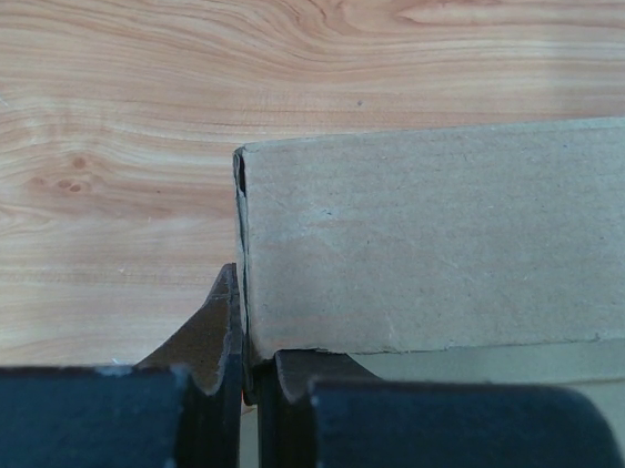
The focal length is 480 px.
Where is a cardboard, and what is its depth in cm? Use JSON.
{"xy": [520, 233], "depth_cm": 9.2}
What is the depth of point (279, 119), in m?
0.206
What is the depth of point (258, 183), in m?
0.099
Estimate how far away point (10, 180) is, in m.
0.204
